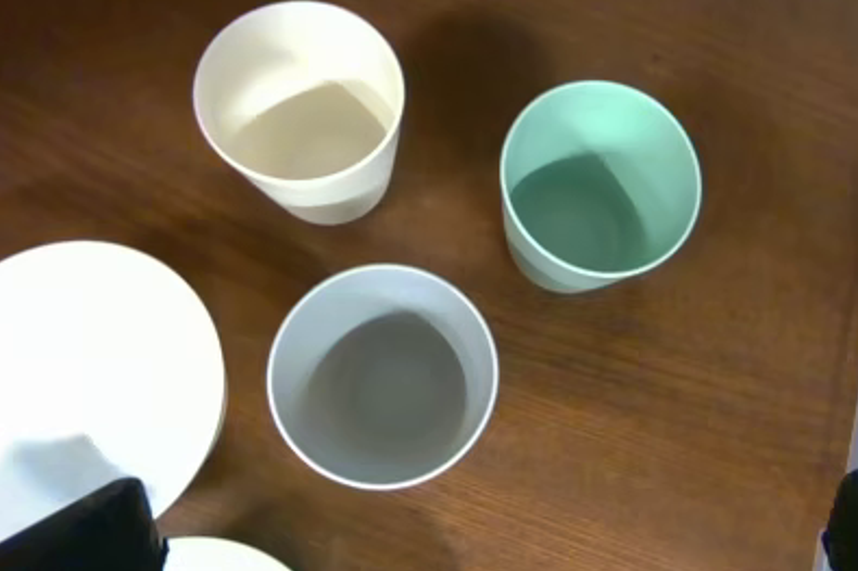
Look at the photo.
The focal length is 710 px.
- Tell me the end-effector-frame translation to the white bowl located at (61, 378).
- In the gripper frame, the offset from the fingertips to the white bowl located at (61, 378) is 7.7 inches left, 4.3 inches down and 7.3 inches forward.
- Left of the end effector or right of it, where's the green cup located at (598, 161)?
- It's right for the green cup located at (598, 161).
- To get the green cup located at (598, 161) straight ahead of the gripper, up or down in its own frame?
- In the gripper frame, the vertical direction toward the green cup located at (598, 161) is down.
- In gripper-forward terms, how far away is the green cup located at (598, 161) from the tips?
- About 9.7 inches, forward only.
